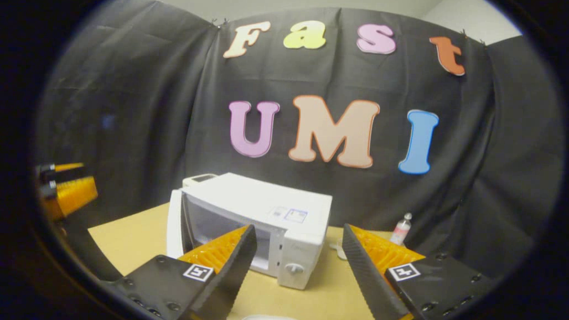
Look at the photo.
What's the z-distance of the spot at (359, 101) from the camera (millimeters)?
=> 678
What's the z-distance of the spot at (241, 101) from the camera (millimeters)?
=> 835
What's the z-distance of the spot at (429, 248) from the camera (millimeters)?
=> 598
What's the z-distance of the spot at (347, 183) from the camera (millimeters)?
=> 740
